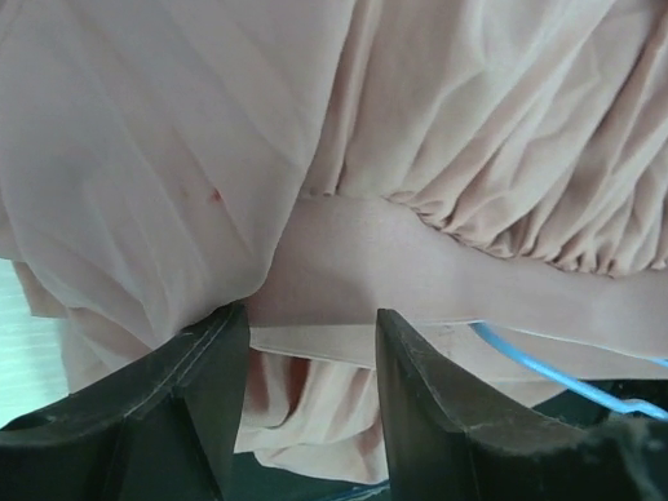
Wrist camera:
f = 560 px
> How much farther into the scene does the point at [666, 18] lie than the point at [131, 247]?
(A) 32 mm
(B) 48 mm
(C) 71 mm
B
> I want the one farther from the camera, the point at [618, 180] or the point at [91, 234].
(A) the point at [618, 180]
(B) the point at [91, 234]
A
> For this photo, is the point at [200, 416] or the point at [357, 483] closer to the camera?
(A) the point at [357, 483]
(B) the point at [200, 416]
B
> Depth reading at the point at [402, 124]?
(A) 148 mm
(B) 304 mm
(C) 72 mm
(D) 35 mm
A
